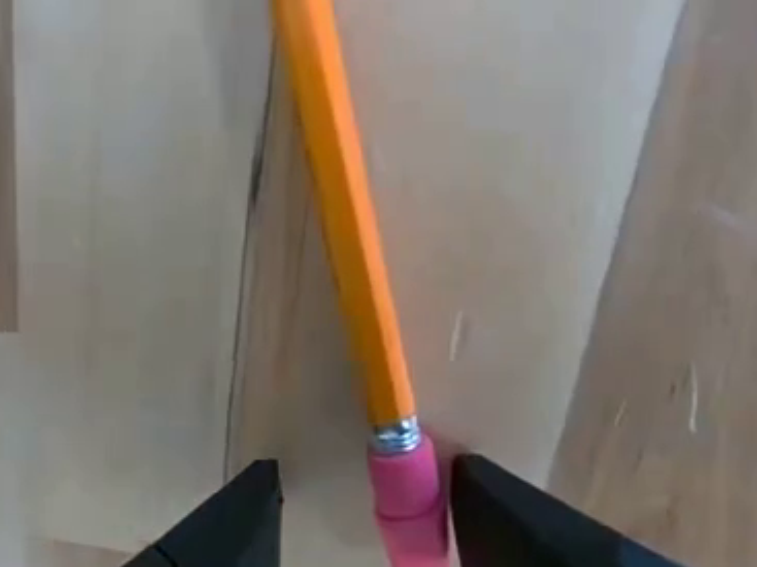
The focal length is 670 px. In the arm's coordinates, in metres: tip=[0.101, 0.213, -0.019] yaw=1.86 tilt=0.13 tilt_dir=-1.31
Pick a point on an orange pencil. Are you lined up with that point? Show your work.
Orange pencil: pixel (405, 464)
Going straight down, the gripper lands at: (377, 485)
Gap right in the picture ≈ 0.004 m
Gap up in the picture ≈ 0.008 m
Picture right, in the arm's axes = (cos(yaw), sin(yaw)) = (cos(1.86), sin(1.86)) = (-0.285, 0.958)
Picture up, in the arm's axes = (-sin(yaw), cos(yaw)) = (-0.958, -0.285)
Move = gap right × picture right + gap up × picture up = 0.004 × (-0.285, 0.958) + 0.008 × (-0.958, -0.285) = (-0.009, 0.002) m
New position = tip + move = (0.101, 0.213) + (-0.009, 0.002) = (0.092, 0.215) m
Length of the move = √((-0.009)² + 0.002²) = 0.009 m
Lined up (within 0.02 m)? 0.009 < 0.02, so yes
